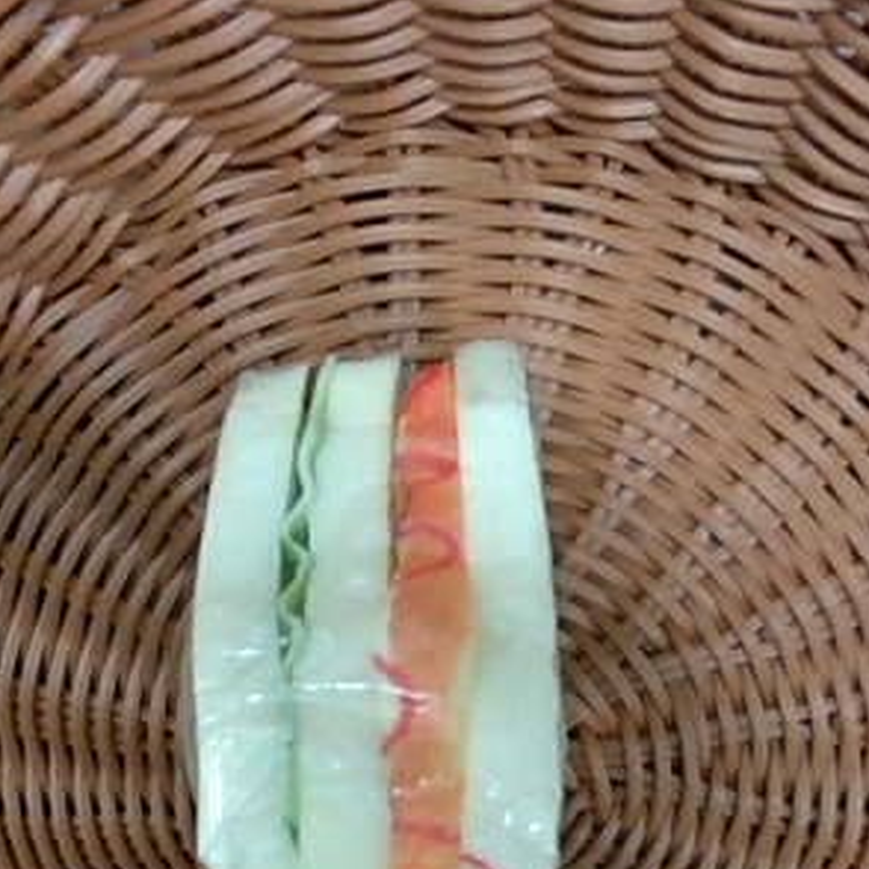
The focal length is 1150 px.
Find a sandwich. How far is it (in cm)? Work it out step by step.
Location: (385, 761)
Opposite edges: (197, 817), (560, 815)
Span in the image = √((560 − 197)² + (817 − 815)²) = 363 px
Actual span ≈ 4.3 cm
Depth = focal length × actual span ÷ span in the image = 1150 × 4.3 ÷ 363 = 13.6 cm
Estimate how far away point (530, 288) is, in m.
0.199
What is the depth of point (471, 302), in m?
0.199
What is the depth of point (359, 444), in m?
0.153
